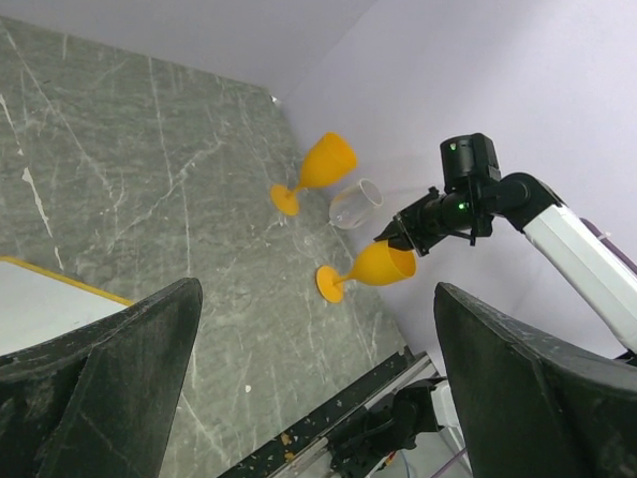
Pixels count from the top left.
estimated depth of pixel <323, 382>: 668 millimeters
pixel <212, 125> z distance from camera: 817 millimeters
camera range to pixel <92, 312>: 377 millimeters
